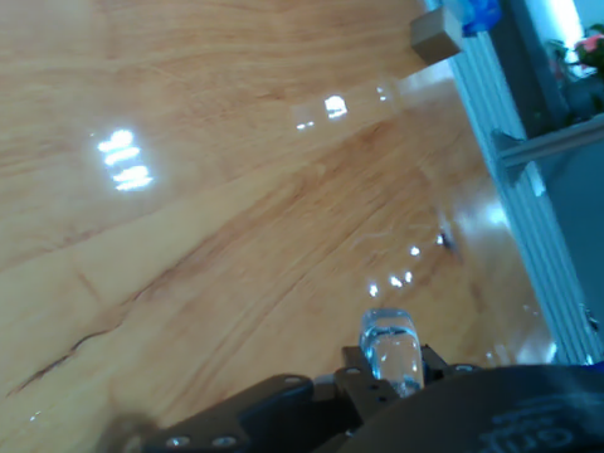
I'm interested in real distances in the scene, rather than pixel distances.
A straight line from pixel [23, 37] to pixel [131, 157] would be 9.5 centimetres long.
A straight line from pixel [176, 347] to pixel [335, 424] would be 25.5 centimetres long.
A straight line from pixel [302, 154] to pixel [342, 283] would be 12.6 centimetres long.
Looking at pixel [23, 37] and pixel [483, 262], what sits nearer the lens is pixel [23, 37].
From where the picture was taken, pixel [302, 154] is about 52.9 centimetres away.
